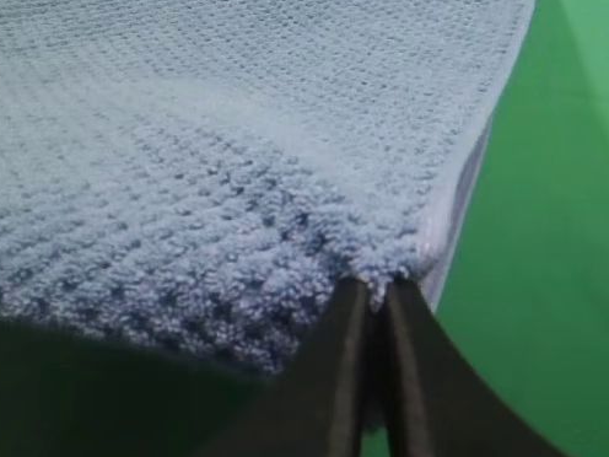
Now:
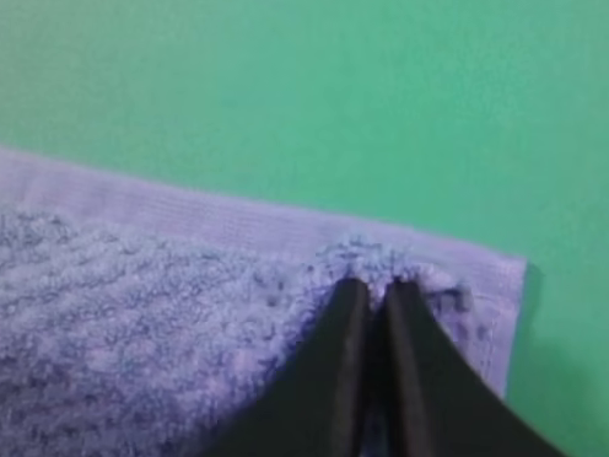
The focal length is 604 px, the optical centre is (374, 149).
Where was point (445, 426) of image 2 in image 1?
on the gripper
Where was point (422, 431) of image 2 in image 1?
on the gripper
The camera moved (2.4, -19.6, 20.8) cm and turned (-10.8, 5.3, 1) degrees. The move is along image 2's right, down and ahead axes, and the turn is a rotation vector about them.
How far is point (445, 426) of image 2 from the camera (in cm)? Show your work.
In image 1: it moves with the camera, so can't triangulate
Depth: about 7.1 cm
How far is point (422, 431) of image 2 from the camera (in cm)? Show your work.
In image 1: it moves with the camera, so can't triangulate
Depth: about 7.0 cm
